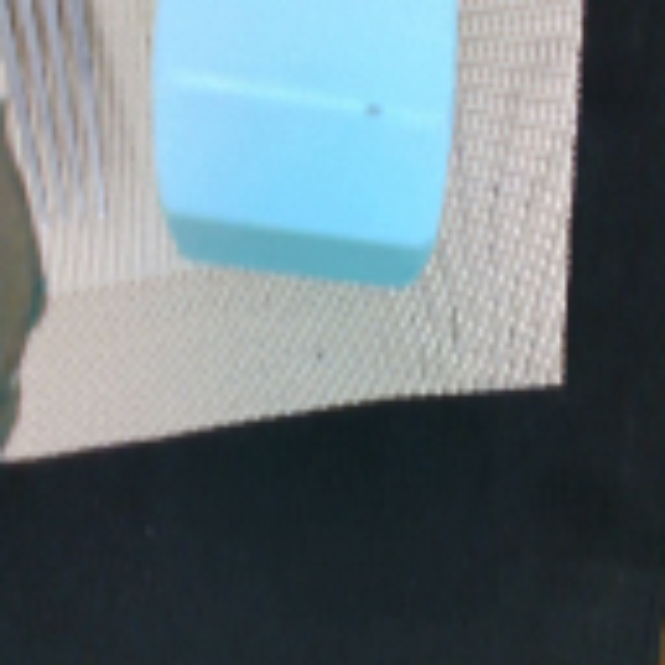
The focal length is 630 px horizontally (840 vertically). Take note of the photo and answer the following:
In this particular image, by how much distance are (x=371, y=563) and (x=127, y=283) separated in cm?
11.3

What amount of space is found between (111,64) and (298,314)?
0.244 feet

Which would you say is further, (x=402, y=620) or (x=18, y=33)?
(x=402, y=620)

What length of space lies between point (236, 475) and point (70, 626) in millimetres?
85

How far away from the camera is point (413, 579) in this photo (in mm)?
231

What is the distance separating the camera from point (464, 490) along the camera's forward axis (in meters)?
0.218

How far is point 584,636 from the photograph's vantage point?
237mm

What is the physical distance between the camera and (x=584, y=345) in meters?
0.198

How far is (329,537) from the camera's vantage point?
0.751ft

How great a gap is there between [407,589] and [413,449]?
0.149 ft

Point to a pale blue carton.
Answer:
(314, 132)

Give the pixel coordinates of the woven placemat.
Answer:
(288,324)

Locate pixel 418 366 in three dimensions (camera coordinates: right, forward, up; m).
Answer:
(0.027, 0.200, -0.007)

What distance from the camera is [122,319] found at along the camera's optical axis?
0.652ft

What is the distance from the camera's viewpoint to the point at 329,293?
0.194 m

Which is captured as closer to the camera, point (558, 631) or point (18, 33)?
point (18, 33)

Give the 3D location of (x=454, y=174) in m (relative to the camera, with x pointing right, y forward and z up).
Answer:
(0.035, 0.183, 0.036)

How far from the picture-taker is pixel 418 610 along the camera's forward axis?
23.5 cm
